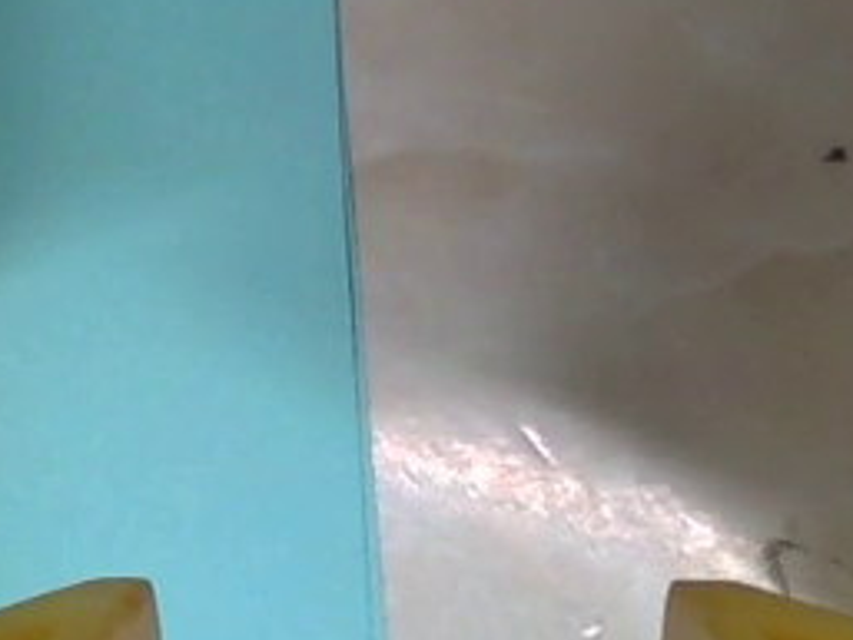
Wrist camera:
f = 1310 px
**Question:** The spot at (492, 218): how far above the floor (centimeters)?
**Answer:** About 0.0 cm.

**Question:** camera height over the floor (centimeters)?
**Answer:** About 9.3 cm.

